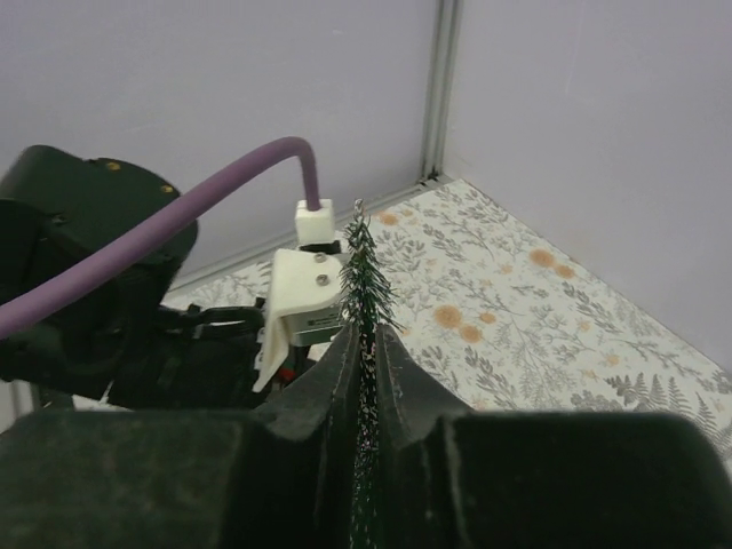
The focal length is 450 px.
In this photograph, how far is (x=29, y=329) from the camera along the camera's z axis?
0.195 m

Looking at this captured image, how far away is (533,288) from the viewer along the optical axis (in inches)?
26.15

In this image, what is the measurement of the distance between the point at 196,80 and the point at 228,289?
0.933ft

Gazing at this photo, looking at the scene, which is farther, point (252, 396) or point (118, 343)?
point (252, 396)

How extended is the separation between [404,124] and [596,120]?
1.084 feet

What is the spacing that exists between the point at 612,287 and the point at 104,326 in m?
0.675

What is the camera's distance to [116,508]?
30 millimetres

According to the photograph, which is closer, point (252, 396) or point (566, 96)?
point (252, 396)

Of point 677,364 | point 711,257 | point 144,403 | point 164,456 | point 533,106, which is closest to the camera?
point 164,456

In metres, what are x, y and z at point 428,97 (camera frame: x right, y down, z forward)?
(0.102, -0.321, 0.790)

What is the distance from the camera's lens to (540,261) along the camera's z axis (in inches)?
27.77

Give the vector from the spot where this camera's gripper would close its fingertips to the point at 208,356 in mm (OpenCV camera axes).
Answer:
(-83, 21, 84)

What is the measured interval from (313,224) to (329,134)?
0.543 metres

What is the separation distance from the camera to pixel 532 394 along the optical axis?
54.5cm

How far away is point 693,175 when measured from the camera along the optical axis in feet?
1.668

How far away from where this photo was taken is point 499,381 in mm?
557

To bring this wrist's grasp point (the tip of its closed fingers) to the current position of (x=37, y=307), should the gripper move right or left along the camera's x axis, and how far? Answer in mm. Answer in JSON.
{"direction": "left", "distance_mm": 91}

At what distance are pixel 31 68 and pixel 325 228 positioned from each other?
45.6 cm

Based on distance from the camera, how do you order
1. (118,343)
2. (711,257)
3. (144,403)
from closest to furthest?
(118,343) < (144,403) < (711,257)

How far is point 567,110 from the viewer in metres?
0.608

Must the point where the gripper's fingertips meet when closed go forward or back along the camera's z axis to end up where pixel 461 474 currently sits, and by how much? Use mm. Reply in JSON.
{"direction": "back", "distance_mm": 110}

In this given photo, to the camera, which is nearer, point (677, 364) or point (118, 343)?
point (118, 343)

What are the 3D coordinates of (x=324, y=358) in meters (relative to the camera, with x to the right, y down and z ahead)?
(-0.011, 0.019, 0.110)

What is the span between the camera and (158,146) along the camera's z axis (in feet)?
1.934

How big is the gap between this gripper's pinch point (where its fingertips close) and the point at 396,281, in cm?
52.5

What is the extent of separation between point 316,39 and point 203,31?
155mm

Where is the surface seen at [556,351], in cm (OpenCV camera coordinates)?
(24.5, 9.5, 58.8)
